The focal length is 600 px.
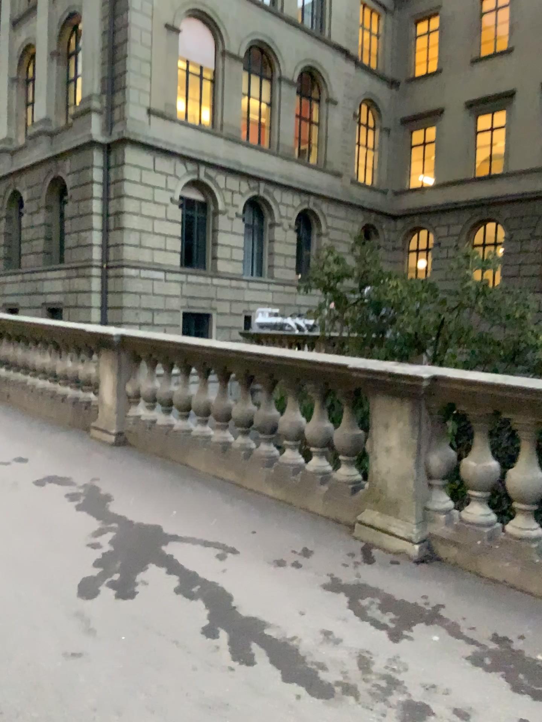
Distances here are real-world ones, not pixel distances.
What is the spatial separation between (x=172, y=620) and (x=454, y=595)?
1369 millimetres

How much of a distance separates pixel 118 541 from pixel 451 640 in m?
1.86

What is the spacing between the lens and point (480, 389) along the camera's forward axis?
3.14 metres

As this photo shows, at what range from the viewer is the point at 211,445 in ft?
15.8

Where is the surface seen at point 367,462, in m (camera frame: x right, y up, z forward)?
(0.62, -0.70, 3.86)

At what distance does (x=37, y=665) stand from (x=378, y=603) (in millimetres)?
1506

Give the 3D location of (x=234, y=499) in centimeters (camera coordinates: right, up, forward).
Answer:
(-25, -103, 424)

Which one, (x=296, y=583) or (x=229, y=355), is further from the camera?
(x=229, y=355)

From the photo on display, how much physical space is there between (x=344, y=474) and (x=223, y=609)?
145 cm

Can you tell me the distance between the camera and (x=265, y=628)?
8.57 ft

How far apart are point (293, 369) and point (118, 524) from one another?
1530mm

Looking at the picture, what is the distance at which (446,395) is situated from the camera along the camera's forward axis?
331cm

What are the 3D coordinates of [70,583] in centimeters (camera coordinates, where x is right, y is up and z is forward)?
(-97, -112, 293)

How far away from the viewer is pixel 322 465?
4.08 meters

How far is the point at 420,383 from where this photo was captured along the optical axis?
3.33 meters

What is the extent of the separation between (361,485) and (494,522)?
0.91m

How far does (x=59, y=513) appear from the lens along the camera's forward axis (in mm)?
3822

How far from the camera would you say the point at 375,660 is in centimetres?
242

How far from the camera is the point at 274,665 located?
2369 millimetres
